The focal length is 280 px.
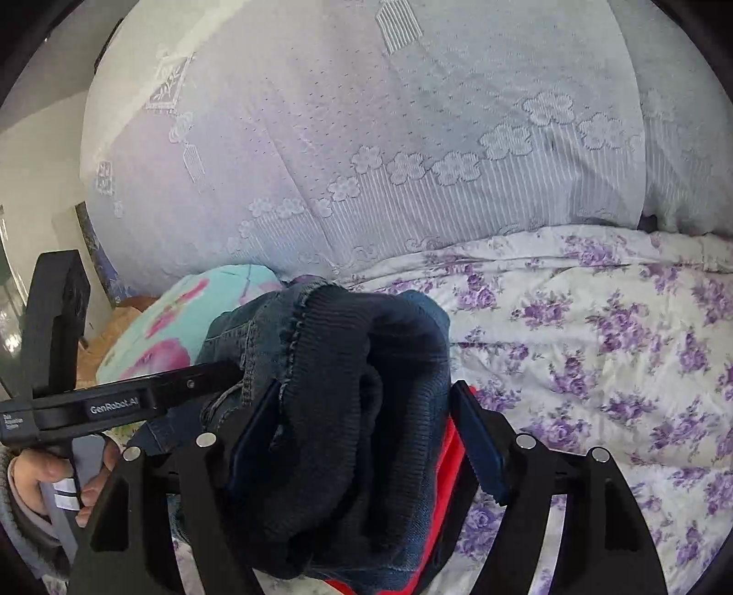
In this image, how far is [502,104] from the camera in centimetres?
19.2

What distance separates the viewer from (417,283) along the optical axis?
330mm

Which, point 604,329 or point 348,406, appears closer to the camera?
point 348,406

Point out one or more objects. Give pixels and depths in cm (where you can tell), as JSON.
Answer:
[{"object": "red garment", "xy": [440, 494]}, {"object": "flowered bedspread", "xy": [596, 366], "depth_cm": 19.1}]

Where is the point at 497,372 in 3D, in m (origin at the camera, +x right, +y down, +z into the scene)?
(0.132, 0.062, 0.263)

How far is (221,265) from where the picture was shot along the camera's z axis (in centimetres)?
56.6

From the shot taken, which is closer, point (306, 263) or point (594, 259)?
point (594, 259)

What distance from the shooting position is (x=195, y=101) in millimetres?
340

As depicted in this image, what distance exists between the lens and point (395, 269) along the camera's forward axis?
366 mm

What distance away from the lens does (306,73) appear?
27.2 centimetres

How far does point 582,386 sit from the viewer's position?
0.199 m

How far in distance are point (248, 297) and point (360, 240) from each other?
0.228 m

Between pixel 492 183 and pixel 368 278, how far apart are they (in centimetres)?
21.4

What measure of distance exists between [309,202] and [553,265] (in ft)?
1.131

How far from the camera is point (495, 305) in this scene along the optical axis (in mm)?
275

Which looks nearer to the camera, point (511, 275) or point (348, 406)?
point (348, 406)

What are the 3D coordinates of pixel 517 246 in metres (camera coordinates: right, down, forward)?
(0.160, -0.071, 0.268)
